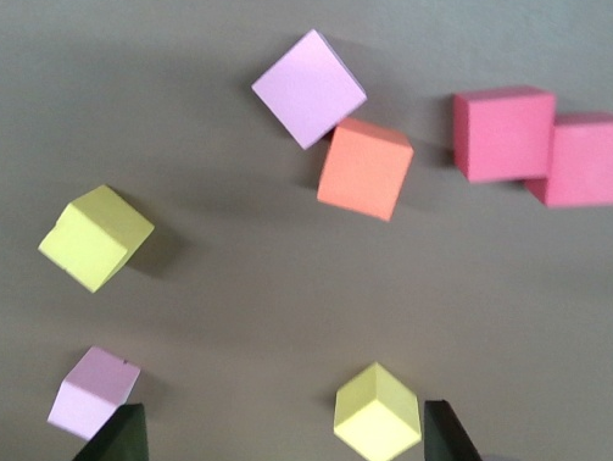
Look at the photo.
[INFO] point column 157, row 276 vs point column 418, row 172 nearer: point column 418, row 172
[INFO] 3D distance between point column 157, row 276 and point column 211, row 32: 24.2 cm
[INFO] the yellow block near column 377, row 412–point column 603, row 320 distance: 23.6 cm
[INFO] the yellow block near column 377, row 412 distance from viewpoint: 44.6 cm
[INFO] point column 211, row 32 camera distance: 39.4 cm
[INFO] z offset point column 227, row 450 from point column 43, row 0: 16.4 cm
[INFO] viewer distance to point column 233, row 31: 39.1 cm
